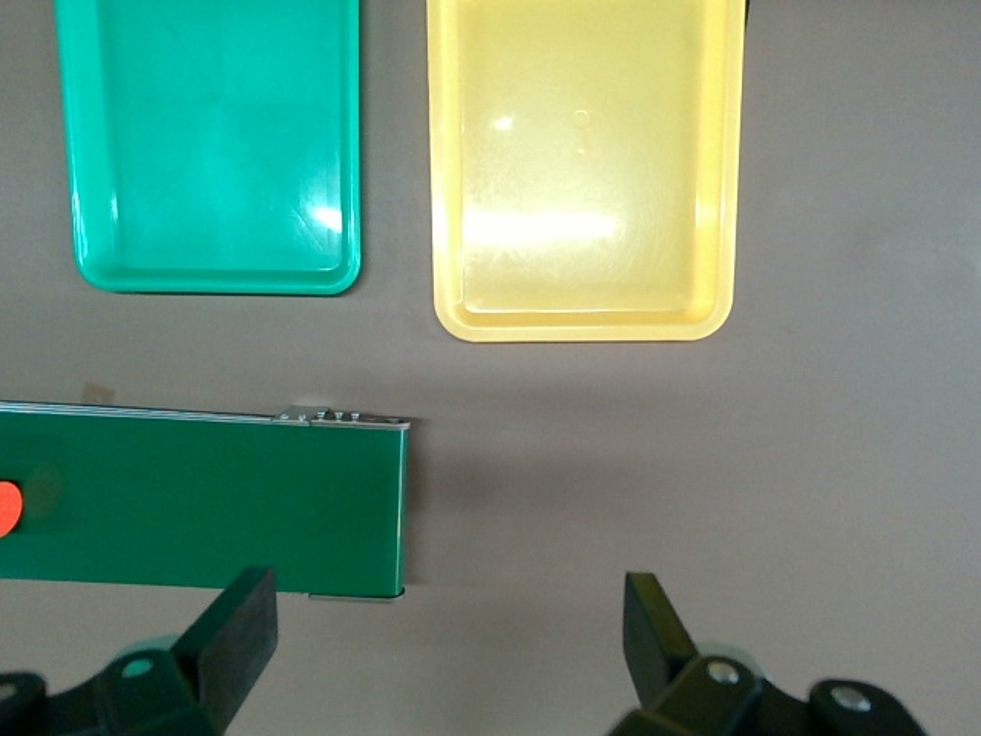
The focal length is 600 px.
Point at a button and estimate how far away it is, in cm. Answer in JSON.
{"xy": [11, 502], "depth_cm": 49.7}
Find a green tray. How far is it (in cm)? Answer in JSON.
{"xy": [212, 108], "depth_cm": 52.5}
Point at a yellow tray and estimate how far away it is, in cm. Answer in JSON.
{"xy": [584, 123], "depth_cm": 52.7}
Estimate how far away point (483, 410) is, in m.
0.561
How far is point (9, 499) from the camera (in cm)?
49.7
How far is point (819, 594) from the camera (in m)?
0.587
